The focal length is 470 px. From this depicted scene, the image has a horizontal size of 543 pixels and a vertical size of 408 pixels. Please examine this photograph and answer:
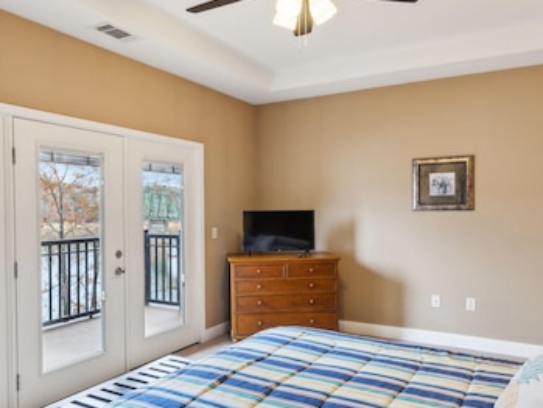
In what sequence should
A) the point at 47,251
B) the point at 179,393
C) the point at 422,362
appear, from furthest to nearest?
the point at 47,251
the point at 422,362
the point at 179,393

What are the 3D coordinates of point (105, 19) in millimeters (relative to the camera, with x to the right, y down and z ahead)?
(-1098, -1192, 3153)

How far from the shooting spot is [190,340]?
4.54 metres

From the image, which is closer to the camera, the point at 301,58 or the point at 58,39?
the point at 58,39

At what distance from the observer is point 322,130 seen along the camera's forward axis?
5.29 meters

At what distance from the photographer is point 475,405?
176 centimetres

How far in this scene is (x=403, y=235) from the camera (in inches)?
191

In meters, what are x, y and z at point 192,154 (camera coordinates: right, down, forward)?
(-0.79, -0.46, 4.63)

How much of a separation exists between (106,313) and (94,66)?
1897 mm

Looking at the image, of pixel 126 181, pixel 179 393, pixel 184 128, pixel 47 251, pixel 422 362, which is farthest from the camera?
pixel 184 128

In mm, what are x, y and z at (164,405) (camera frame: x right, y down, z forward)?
(-401, 751, 1665)

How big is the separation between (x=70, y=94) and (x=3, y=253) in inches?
48.8

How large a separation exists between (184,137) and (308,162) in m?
1.52

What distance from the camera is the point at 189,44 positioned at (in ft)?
12.8

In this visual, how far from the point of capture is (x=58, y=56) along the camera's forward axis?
10.9ft

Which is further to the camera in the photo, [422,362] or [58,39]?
[58,39]

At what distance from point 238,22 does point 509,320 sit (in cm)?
349

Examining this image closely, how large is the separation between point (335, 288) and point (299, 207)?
1129 millimetres

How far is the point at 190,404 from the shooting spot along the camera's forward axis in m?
1.69

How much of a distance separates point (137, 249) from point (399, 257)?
2602 millimetres

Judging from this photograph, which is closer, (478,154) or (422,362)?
(422,362)

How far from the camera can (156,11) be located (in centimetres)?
354

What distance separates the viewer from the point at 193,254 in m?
4.61
